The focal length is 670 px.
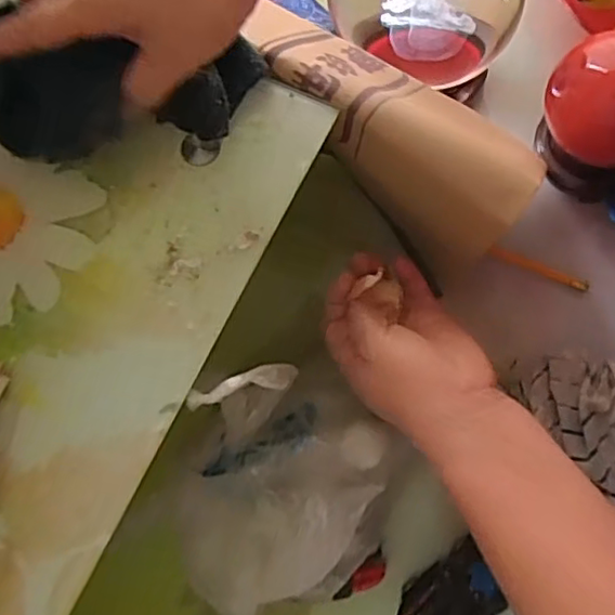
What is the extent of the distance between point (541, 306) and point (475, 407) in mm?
204

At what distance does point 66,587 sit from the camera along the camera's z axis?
0.35 meters

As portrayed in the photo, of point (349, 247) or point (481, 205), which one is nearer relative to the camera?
point (481, 205)

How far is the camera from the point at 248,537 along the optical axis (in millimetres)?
383

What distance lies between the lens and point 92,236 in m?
0.38

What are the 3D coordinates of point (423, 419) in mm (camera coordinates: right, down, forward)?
(62, 57, 359)

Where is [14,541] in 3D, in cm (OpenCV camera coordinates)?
(-13.6, 10.8, 35.8)

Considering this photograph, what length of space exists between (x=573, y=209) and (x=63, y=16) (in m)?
0.40

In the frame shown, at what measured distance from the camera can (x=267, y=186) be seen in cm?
36.8

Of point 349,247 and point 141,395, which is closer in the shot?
point 141,395

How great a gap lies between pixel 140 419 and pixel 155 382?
1.9cm

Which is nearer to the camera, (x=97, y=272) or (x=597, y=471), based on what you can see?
(x=97, y=272)

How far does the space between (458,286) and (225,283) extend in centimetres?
23.6

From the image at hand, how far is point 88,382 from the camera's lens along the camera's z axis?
0.36m

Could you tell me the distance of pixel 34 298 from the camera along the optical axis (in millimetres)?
379

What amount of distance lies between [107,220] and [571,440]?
32.5 centimetres

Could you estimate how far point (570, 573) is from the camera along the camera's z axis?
0.31 m

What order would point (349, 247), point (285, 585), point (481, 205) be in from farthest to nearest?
point (349, 247), point (285, 585), point (481, 205)

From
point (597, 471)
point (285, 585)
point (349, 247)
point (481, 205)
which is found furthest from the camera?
point (349, 247)

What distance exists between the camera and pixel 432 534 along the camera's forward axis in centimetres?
51.1

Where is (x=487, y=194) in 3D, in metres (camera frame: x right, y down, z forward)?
(0.098, -0.062, 0.351)

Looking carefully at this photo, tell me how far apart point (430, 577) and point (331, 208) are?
0.29 metres

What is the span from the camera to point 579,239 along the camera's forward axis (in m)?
0.53
